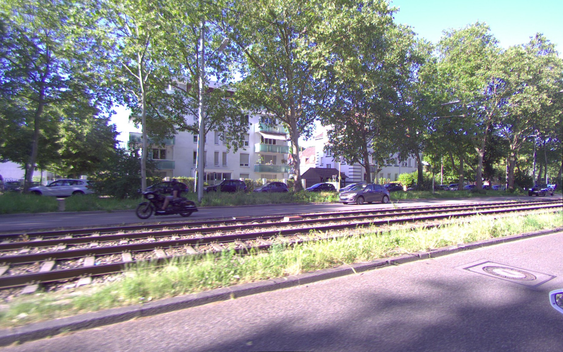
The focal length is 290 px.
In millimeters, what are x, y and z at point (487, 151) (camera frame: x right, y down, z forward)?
(35274, -4474, 49874)

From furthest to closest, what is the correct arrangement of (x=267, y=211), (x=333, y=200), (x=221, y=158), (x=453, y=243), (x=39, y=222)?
1. (x=221, y=158)
2. (x=333, y=200)
3. (x=267, y=211)
4. (x=39, y=222)
5. (x=453, y=243)

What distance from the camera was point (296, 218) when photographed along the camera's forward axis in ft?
37.9

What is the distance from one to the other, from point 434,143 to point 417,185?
8.82m

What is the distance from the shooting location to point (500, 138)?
51.4 m

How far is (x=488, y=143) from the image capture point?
46.3 meters

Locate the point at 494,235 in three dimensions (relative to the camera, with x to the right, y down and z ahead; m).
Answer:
(5.42, 1.42, 7.43)

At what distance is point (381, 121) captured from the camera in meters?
30.5

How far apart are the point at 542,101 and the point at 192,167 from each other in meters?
41.1

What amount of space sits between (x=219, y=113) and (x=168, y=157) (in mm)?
14871

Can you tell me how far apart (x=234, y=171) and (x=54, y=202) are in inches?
1058

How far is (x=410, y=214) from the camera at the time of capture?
544 inches

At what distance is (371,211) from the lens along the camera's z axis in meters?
14.7

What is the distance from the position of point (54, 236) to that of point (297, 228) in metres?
7.00

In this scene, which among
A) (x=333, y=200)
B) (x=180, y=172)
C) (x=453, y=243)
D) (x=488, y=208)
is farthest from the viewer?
(x=180, y=172)

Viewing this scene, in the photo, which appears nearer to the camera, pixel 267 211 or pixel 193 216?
pixel 193 216

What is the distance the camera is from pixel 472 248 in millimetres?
6474

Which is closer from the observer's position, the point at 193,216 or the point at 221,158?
the point at 193,216

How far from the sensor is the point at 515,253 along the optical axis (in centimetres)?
605

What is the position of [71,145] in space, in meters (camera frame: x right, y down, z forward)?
(-21.35, -3.12, 28.99)

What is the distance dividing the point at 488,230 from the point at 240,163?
36.9 m

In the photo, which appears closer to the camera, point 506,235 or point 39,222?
point 506,235

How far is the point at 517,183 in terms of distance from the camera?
51.5m
